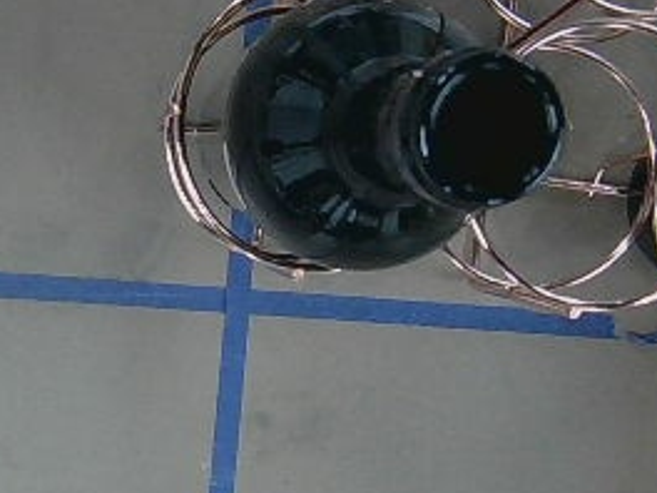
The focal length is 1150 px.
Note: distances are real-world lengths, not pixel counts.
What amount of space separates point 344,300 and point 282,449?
6.5 centimetres

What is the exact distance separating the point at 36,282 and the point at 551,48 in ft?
0.718

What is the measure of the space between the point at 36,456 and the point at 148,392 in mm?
51

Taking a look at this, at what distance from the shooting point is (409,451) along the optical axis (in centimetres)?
46.8

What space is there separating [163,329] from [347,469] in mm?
94

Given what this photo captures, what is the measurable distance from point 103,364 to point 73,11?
5.38 inches

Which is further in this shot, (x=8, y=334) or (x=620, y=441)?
(x=620, y=441)

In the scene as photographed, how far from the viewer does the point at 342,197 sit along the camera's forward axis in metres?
0.284

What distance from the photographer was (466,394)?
0.471 metres

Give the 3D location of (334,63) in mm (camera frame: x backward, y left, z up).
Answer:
(-285, -1, 44)

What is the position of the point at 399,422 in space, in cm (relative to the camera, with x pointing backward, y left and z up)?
(-46.6, -2.8, -7.1)

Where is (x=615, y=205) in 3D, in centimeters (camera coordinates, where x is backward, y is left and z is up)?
(-47.8, -11.4, 1.6)

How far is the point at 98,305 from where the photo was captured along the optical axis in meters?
0.444

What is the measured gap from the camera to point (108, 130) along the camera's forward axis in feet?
1.449

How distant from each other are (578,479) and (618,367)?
48 mm

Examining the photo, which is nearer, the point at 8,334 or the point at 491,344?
the point at 8,334

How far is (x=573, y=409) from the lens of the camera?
1.571 ft

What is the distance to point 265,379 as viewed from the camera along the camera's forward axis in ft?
1.498

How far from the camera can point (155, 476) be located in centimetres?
45.0

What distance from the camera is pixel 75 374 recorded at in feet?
1.454
